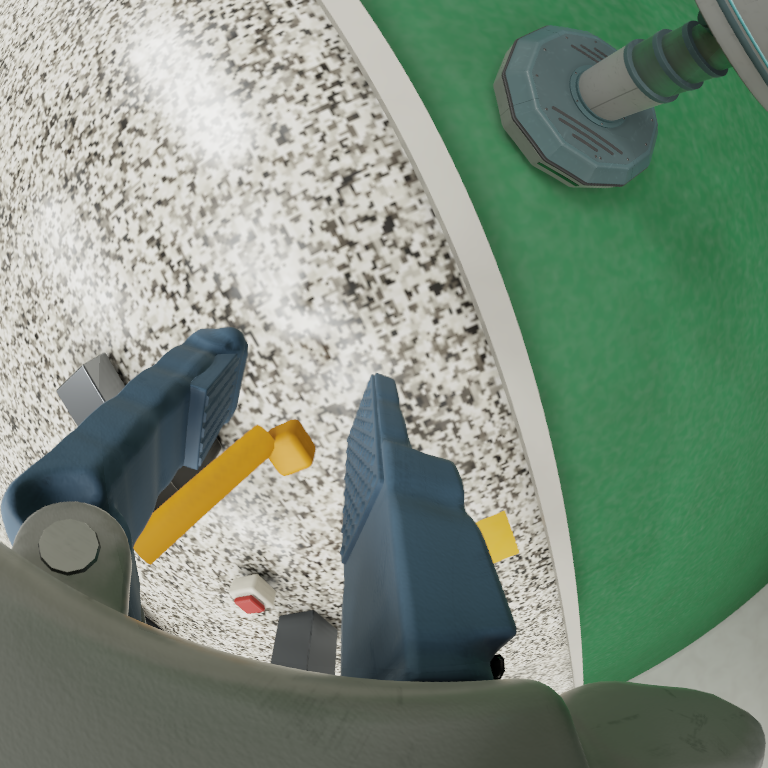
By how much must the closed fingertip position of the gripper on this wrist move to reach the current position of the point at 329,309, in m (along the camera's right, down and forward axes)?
(-0.024, -0.056, 0.079)

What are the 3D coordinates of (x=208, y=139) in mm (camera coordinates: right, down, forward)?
(-112, -156, 175)

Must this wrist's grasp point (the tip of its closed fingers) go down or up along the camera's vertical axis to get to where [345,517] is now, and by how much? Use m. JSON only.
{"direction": "down", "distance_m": 0.029}

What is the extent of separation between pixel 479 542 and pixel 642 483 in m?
1.880

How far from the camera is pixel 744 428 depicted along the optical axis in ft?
4.378

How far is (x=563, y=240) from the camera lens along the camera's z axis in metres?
0.992

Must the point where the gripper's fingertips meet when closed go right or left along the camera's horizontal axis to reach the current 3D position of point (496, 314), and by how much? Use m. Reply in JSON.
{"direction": "right", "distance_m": 0.079}

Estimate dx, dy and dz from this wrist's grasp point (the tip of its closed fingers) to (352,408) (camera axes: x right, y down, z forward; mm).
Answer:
(-11, 8, 106)

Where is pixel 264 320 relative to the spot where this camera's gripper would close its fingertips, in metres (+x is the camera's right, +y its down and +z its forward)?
(-0.067, -0.050, 0.080)

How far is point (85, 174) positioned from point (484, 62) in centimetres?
114.3

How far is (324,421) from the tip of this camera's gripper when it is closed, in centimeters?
11.5

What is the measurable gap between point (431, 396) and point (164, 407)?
0.194 meters

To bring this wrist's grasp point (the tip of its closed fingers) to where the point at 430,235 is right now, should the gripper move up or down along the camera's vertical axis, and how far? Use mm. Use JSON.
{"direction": "up", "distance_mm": 99}

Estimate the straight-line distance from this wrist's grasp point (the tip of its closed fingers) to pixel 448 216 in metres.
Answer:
0.123

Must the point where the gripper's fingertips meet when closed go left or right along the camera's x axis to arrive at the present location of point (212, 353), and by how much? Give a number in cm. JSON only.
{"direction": "left", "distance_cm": 4.4}

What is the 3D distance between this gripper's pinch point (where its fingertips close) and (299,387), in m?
0.109

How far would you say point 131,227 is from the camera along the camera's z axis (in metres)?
0.193

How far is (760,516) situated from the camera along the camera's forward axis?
1737mm

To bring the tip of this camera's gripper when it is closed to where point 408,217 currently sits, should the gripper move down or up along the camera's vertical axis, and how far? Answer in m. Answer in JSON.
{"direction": "up", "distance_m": 0.109}

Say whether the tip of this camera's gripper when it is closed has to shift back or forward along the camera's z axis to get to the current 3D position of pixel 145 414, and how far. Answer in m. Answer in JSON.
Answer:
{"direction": "back", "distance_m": 0.078}
